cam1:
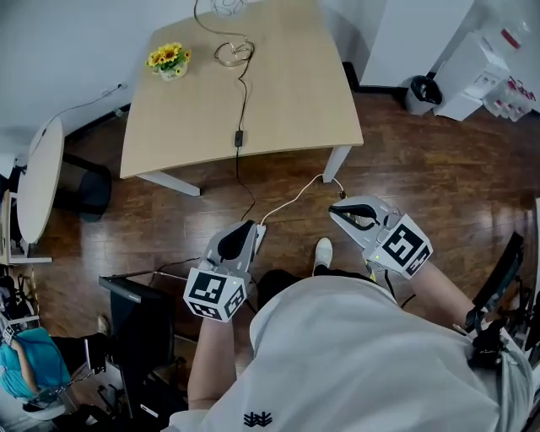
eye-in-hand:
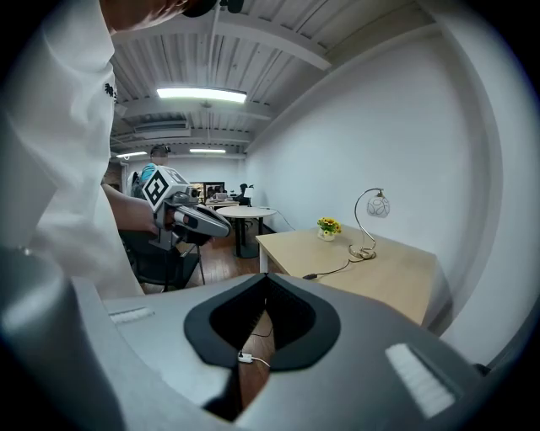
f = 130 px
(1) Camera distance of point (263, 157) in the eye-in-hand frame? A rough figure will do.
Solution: The scene depth at point (263, 157) in the eye-in-hand frame is 3.2 m.
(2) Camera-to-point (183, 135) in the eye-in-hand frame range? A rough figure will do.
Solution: Measured from the camera, point (183, 135) in the eye-in-hand frame is 2.8 m away.
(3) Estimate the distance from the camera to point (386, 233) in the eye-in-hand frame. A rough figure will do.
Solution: Along the camera's viewing axis, point (386, 233) in the eye-in-hand frame is 0.9 m out.
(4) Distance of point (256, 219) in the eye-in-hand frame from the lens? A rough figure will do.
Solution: The distance between the lens and point (256, 219) in the eye-in-hand frame is 4.0 m.
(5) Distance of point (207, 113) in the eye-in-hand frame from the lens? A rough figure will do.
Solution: From where the picture was taken, point (207, 113) in the eye-in-hand frame is about 2.5 m away.
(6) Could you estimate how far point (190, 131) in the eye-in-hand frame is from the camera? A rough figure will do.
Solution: The estimated depth of point (190, 131) in the eye-in-hand frame from the camera is 2.7 m.
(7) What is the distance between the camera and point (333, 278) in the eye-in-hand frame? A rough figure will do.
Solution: The photo places point (333, 278) in the eye-in-hand frame at a depth of 0.5 m.
